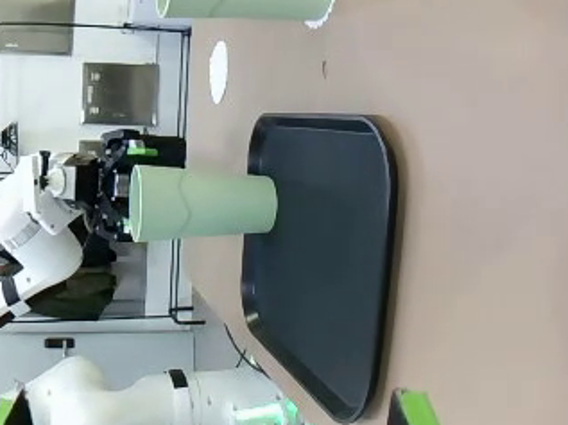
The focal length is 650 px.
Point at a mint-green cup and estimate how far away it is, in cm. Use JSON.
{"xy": [174, 203], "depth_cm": 68.8}
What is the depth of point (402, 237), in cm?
47.7
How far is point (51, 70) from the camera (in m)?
4.168
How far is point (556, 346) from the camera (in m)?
0.314
